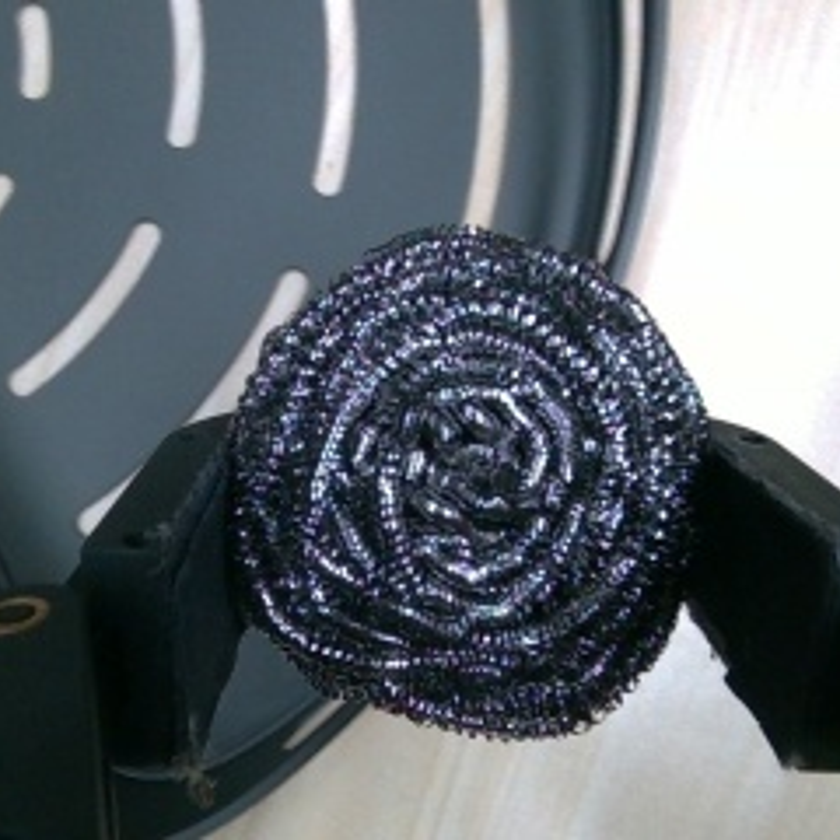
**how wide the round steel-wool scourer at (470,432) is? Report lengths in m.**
0.053 metres.

